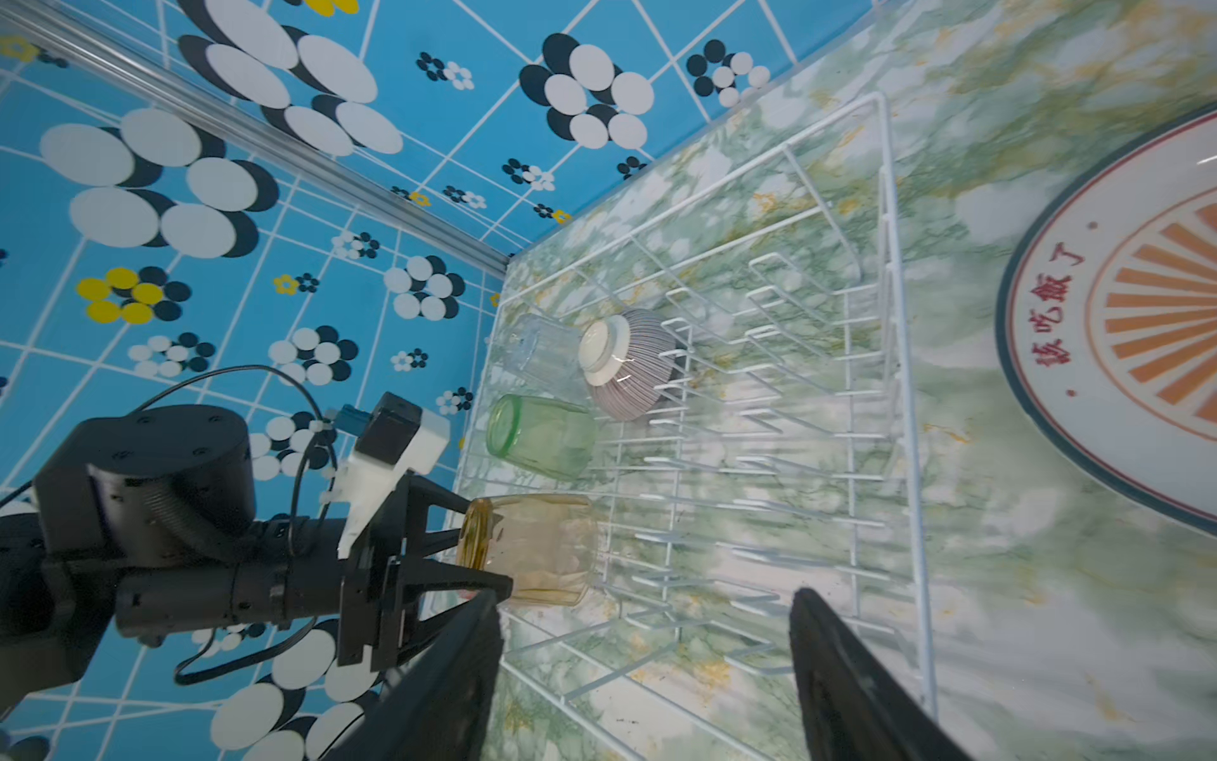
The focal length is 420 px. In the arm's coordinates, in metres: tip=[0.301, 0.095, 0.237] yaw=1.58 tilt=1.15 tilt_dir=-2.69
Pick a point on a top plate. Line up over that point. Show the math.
Top plate: pixel (1109, 283)
Where the gripper would land: (918, 611)
Gap right in the image: about 0.128 m
Gap up in the image: about 0.127 m
Image right, in the arm's axes = (cos(yaw), sin(yaw)) = (cos(1.58), sin(1.58)) = (-0.009, 1.000)
Image up, in the arm's axes = (-sin(yaw), cos(yaw)) = (-1.000, -0.009)
Move = gap right * image right + gap up * image up = 0.128 * (-0.009, 1.000) + 0.127 * (-1.000, -0.009) = (-0.128, 0.127) m
Goal = tip + move = (0.301, 0.095) + (-0.128, 0.127) = (0.173, 0.222) m
Length of the move = sqrt((-0.128)^2 + 0.127^2) = 0.180 m
Lined up before moving (within 0.02 m)? 0.180 >= 0.02, so no
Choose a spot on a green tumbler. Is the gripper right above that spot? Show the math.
Green tumbler: pixel (539, 432)
Where the gripper would land: (918, 611)
Gap right in the image: about -0.279 m
Gap up in the image: about 0.154 m
Image right, in the arm's axes = (cos(yaw), sin(yaw)) = (cos(1.58), sin(1.58)) = (-0.009, 1.000)
Image up, in the arm's axes = (-sin(yaw), cos(yaw)) = (-1.000, -0.009)
Move = gap right * image right + gap up * image up = -0.279 * (-0.009, 1.000) + 0.154 * (-1.000, -0.009) = (-0.151, -0.280) m
Goal = tip + move = (0.301, 0.095) + (-0.151, -0.280) = (0.150, -0.185) m
Length of the move = sqrt((-0.151)^2 + (-0.280)^2) = 0.318 m
Lined up (within 0.02 m)? 0.318 >= 0.02, so no
